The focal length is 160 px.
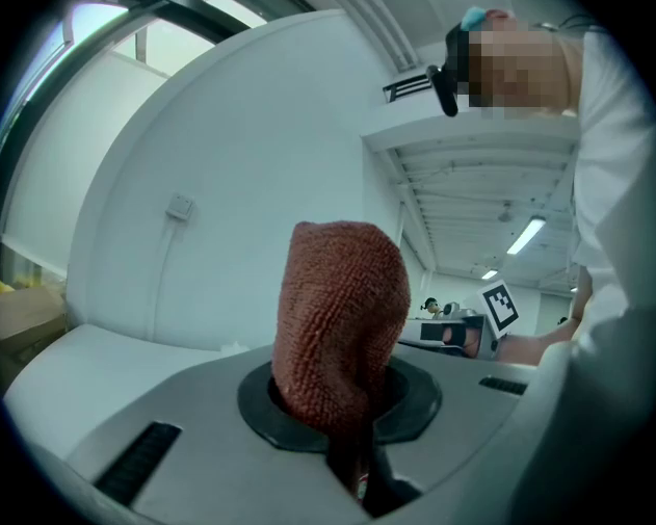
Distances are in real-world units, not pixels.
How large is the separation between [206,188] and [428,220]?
3.243 m

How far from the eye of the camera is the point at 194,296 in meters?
0.511

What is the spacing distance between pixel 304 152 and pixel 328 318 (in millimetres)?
996

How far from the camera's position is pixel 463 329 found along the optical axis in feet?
0.494

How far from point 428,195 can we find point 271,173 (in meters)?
2.255

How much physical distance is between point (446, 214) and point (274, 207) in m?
2.755

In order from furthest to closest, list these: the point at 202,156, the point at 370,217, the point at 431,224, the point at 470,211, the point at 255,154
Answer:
the point at 431,224
the point at 470,211
the point at 370,217
the point at 255,154
the point at 202,156

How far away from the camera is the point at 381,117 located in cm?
105.3

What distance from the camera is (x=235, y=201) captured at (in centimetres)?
58.9

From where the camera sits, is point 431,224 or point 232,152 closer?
point 232,152

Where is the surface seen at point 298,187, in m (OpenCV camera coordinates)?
(-0.161, -0.412, 0.809)

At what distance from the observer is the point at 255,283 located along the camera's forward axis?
2.295 feet

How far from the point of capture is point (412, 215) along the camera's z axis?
2238mm

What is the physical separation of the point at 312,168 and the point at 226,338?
100.6 centimetres

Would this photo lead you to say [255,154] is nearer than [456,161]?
Yes

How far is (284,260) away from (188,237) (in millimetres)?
449

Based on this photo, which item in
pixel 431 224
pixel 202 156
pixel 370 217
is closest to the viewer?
pixel 202 156

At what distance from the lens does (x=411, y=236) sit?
9.546ft

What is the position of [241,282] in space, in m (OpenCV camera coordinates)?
(-0.386, 0.089, 0.652)

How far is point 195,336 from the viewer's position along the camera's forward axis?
0.509 meters

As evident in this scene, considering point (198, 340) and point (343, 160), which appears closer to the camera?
point (198, 340)

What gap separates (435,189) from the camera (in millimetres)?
1811

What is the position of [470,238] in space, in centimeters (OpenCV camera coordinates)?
(289.6, -48.2, 252.3)
